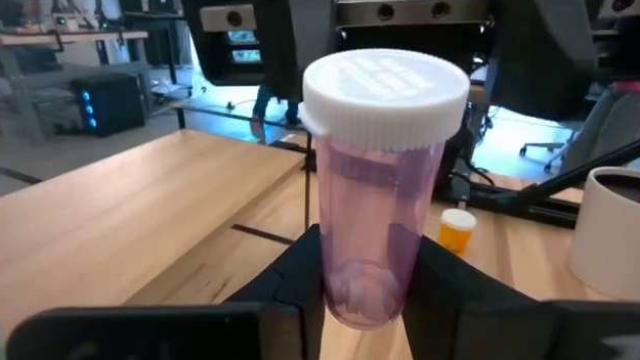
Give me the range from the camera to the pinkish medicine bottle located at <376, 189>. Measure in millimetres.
63 mm.
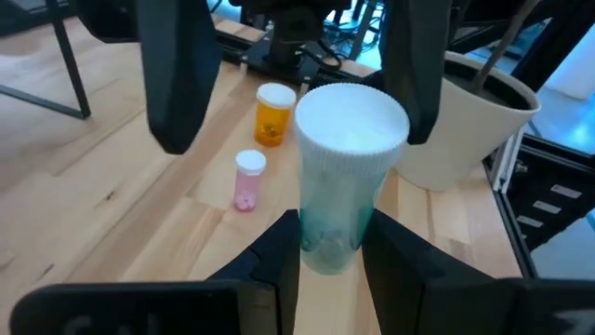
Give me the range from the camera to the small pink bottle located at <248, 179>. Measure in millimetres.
268 mm.
